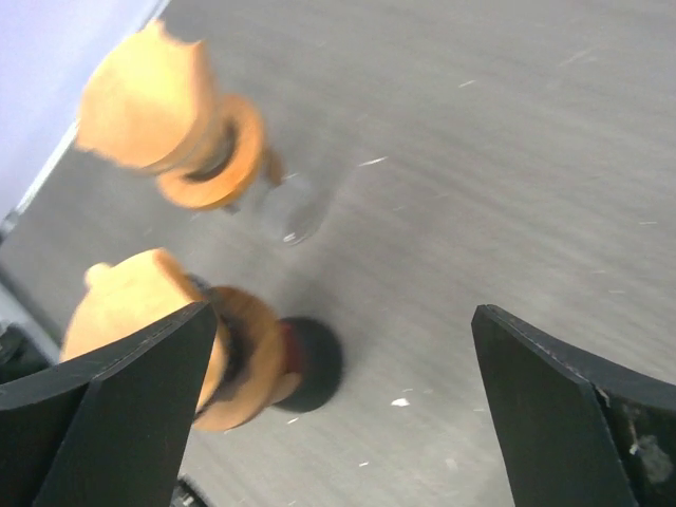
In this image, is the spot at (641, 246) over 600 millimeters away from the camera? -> No
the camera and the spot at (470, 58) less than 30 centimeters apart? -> No
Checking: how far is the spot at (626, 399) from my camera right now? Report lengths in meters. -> It's roughly 0.071 meters from the lens.
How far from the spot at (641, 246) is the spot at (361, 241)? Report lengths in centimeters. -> Roughly 24.5 centimeters in a straight line.
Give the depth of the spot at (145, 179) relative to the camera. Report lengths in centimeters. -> It's roughly 59.1 centimeters from the lens.
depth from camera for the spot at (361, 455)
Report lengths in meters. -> The camera is 0.404 meters from the spot at (361, 455).
